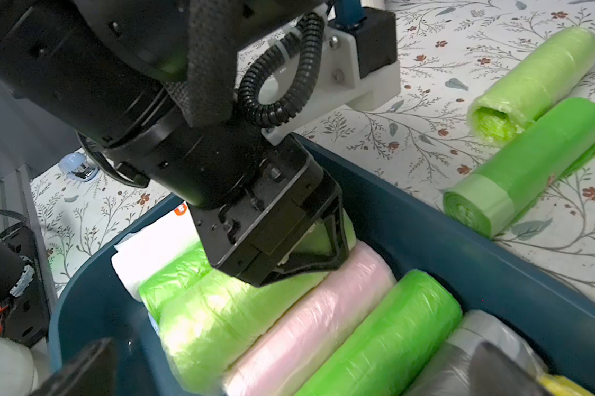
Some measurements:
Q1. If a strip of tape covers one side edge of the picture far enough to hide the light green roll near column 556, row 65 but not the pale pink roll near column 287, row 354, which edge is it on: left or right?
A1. right

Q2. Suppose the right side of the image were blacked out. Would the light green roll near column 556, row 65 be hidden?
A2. yes

